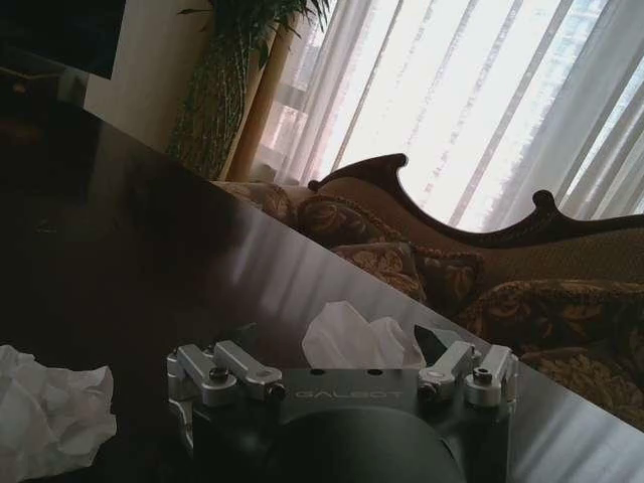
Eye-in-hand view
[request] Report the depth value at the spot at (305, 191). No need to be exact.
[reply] about 6 feet
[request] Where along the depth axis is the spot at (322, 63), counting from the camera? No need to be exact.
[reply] about 8 feet
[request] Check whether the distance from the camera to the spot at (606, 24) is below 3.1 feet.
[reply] no
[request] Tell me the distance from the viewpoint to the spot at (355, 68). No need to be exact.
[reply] about 7 feet
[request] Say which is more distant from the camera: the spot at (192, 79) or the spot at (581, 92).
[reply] the spot at (192, 79)
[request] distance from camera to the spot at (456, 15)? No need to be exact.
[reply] about 7 feet
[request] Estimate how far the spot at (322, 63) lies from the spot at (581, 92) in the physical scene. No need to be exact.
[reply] about 5 feet
